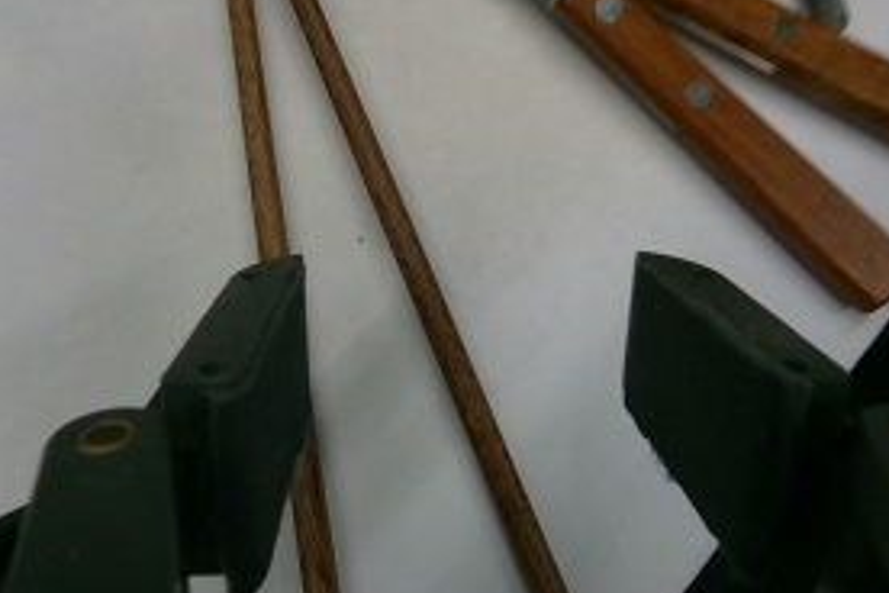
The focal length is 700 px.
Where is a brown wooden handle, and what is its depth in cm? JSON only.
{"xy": [806, 214], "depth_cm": 15.1}
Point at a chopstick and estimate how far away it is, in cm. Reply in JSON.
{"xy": [545, 588], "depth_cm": 14.1}
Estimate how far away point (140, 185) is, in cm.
14.8
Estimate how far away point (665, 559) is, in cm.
14.7
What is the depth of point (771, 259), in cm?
16.2
